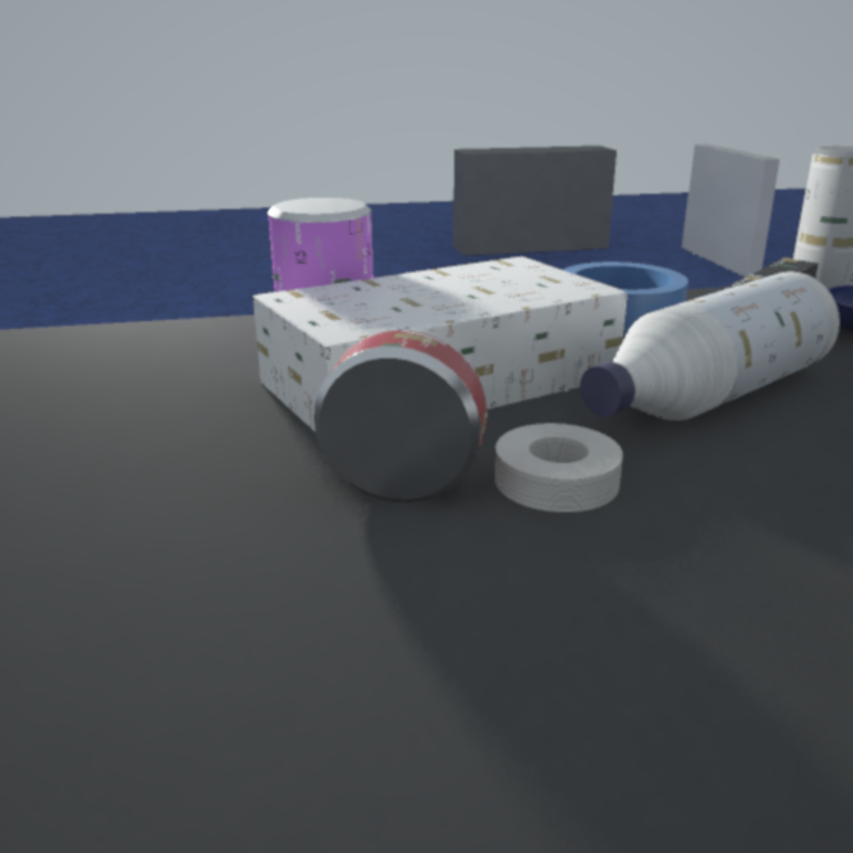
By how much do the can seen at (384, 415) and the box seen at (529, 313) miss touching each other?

~1.1 inches

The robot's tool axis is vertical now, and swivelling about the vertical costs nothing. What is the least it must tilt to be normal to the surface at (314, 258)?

~90 degrees

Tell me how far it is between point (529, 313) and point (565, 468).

~5.5 inches

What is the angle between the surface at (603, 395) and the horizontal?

~90 degrees

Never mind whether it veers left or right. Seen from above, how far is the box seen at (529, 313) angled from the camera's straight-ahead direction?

~60 degrees

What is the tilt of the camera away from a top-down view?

~65 degrees

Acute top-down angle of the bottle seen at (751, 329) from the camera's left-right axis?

~40 degrees

